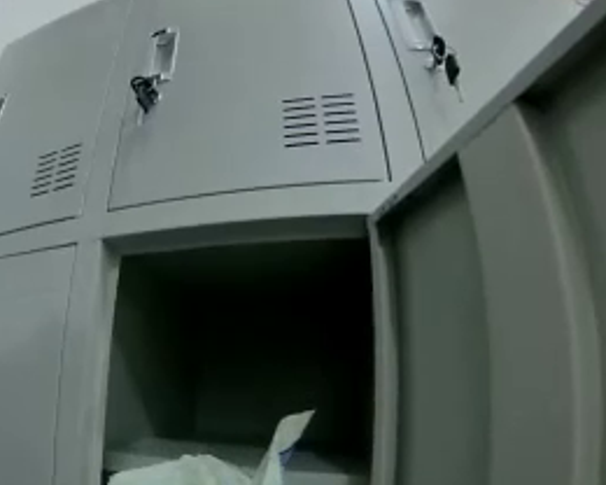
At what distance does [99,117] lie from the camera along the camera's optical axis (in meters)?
0.38

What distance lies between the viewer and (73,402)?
24.0 centimetres

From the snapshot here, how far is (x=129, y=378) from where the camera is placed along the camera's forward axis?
0.36 m

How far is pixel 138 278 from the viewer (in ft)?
1.33

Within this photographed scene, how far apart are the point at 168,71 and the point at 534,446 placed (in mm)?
466

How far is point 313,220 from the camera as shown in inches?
12.01

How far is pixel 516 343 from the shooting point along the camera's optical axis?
0.491 feet

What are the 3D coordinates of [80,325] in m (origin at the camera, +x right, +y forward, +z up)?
(-0.200, 0.271, -0.066)

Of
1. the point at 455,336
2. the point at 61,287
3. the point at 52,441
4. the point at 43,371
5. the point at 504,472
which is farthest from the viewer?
the point at 61,287

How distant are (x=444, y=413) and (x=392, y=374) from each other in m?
0.05

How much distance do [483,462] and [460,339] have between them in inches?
2.67

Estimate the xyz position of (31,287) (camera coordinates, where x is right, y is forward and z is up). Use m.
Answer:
(-0.273, 0.293, -0.030)

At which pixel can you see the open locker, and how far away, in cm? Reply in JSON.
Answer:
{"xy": [241, 353], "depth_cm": 63.4}

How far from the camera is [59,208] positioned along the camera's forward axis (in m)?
0.33

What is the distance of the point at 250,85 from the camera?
1.225 feet

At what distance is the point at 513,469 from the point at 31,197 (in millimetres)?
486

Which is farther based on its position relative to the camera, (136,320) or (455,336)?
(136,320)

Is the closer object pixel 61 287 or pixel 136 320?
pixel 61 287
